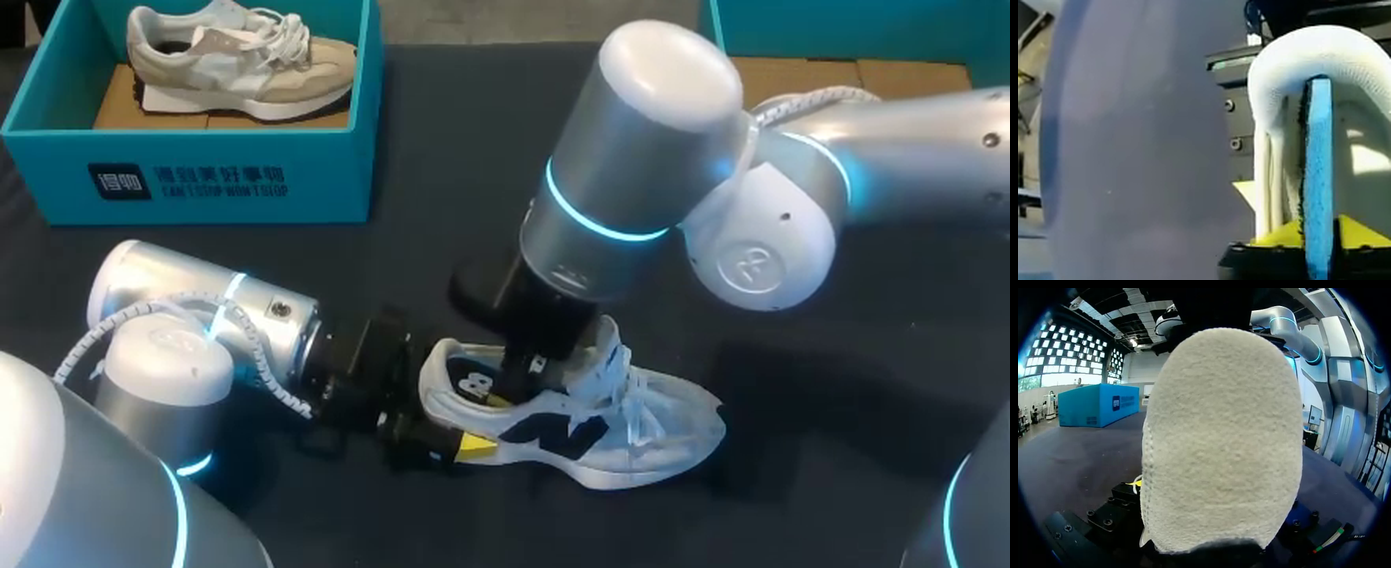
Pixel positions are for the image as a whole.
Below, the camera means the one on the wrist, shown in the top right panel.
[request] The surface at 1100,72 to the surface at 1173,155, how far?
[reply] 15.3 centimeters
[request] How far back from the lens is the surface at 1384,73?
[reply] 6.7 centimeters
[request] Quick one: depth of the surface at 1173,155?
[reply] 23.5 centimeters
